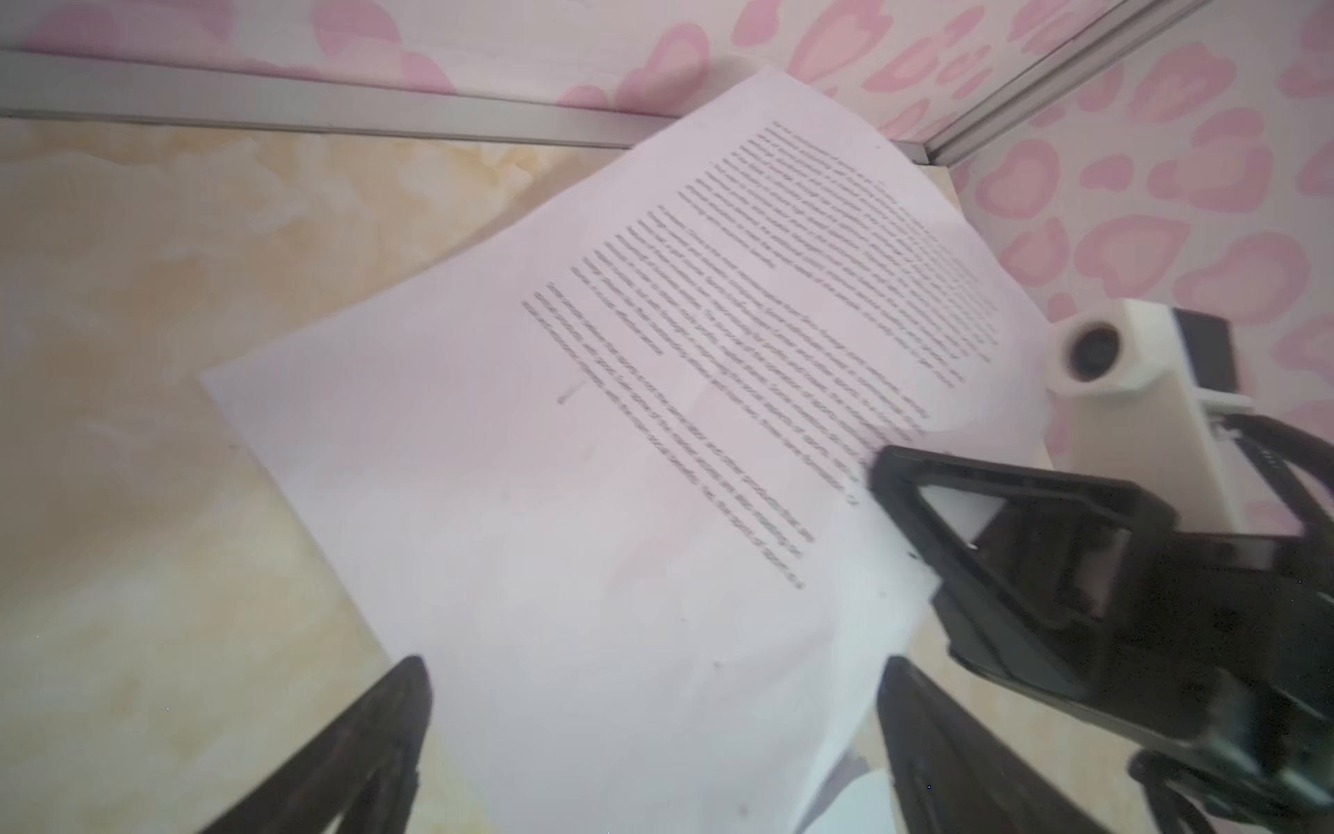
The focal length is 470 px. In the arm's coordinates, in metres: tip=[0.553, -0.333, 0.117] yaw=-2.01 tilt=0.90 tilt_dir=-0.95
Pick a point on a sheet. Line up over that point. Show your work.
Sheet: pixel (567, 444)
Going straight down, the gripper lands at: (541, 644)
Error right in the picture ≈ 0.006 m
Error up in the picture ≈ 0.060 m
Picture right, in the arm's axes = (cos(yaw), sin(yaw)) = (cos(-2.01), sin(-2.01)) = (-0.425, -0.905)
Picture up, in the arm's axes = (-sin(yaw), cos(yaw)) = (0.905, -0.425)
Move = error right * picture right + error up * picture up = 0.006 * (-0.425, -0.905) + 0.060 * (0.905, -0.425) = (0.052, -0.031) m
Target = tip + move = (0.553, -0.333) + (0.052, -0.031) = (0.605, -0.364) m
Distance to move = sqrt(0.052^2 + (-0.031)^2) = 0.061 m
Lined up to begin with (within 0.02 m)? 0.061 >= 0.02, so no
